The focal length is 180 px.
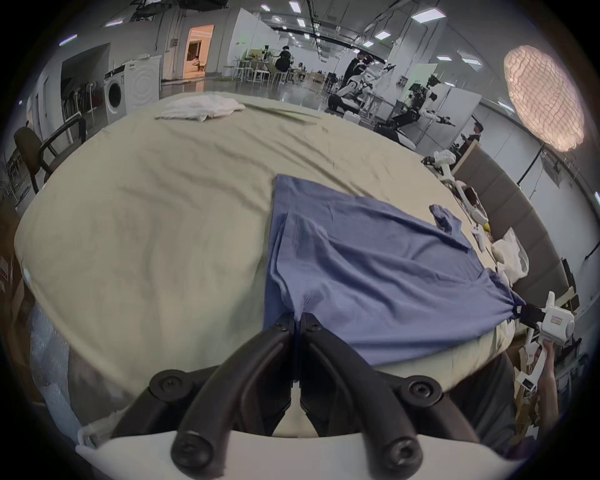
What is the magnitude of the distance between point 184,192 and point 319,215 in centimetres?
21.1

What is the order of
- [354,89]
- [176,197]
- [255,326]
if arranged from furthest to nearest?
[354,89] > [176,197] > [255,326]

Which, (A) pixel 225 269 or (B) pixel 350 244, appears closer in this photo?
(A) pixel 225 269

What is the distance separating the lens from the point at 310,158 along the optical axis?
375mm

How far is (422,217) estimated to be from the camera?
0.392m

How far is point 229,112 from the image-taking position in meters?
0.456

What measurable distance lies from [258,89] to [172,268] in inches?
190.59

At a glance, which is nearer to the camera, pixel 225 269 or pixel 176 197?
pixel 225 269

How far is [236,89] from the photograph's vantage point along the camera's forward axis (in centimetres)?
287.3

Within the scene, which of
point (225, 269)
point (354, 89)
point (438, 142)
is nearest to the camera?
point (225, 269)

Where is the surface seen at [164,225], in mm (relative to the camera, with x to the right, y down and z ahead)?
(-175, -20, 185)

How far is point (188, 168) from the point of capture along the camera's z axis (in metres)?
0.257

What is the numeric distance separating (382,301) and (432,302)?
110mm

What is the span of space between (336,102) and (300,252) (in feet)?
13.389

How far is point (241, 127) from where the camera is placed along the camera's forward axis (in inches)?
15.77

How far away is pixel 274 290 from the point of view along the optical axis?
0.578 ft

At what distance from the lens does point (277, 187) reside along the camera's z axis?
28.0cm

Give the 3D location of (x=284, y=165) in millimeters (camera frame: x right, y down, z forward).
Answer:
(-32, -150, 330)

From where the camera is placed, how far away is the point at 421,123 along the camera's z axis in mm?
2565

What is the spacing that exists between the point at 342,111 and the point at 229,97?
3.354 metres

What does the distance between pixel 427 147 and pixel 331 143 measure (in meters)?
3.311

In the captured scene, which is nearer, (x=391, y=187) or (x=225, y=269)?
(x=225, y=269)

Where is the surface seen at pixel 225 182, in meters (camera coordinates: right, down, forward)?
(-0.119, -0.093, 0.258)
